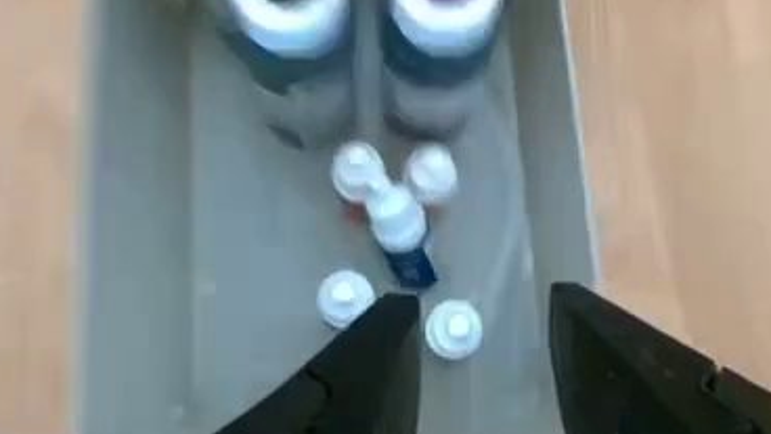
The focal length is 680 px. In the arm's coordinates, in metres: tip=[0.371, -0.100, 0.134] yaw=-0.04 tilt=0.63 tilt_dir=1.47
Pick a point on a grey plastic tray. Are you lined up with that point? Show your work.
Grey plastic tray: at (218, 237)
Spot straight below the gripper: (433, 345)
Offset right in the image: about -0.077 m
Offset up in the image: about 0.037 m
Image right, in the arm's axes = (cos(yaw), sin(yaw)) = (cos(-0.04), sin(-0.04)) = (0.999, -0.040)
Image up, in the arm's axes = (-sin(yaw), cos(yaw)) = (0.040, 0.999)
Move = offset right * image right + offset up * image up = -0.077 * (0.999, -0.040) + 0.037 * (0.040, 0.999) = (-0.075, 0.040) m
New position = tip + move = (0.371, -0.100) + (-0.075, 0.040) = (0.296, -0.060) m
Distance to move = sqrt((-0.075)^2 + 0.040^2) = 0.085 m
Lined up (within 0.02 m)? 0.085 >= 0.02, so no
